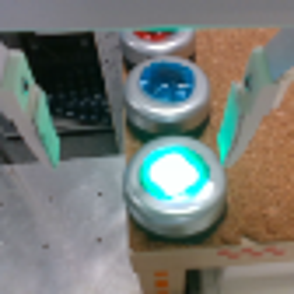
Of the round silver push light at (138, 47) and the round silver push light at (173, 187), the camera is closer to the round silver push light at (173, 187).
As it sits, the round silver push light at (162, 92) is 44 mm tall.
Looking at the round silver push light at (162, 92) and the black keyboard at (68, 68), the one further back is the black keyboard.
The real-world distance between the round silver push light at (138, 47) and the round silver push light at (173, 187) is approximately 142 mm.
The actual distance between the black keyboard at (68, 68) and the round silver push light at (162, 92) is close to 1722 mm.
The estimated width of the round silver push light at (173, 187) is 62 mm.
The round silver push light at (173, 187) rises 40 mm from the tabletop.
